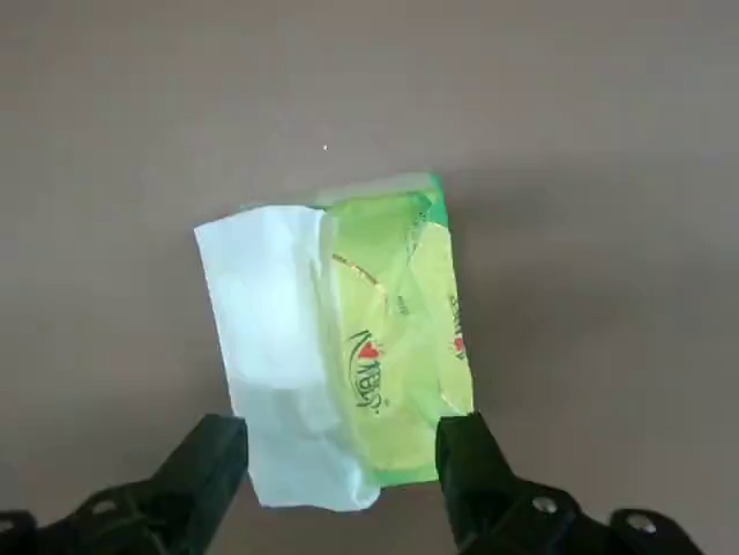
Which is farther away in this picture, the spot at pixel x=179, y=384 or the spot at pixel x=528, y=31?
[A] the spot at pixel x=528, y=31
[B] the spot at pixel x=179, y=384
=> B
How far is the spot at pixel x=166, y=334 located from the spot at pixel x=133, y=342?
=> 2.0cm
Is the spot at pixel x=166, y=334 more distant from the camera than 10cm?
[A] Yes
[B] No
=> A
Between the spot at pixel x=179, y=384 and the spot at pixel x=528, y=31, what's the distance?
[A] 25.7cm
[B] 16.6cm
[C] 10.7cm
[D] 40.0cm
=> A
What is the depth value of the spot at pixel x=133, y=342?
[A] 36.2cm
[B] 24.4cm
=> B
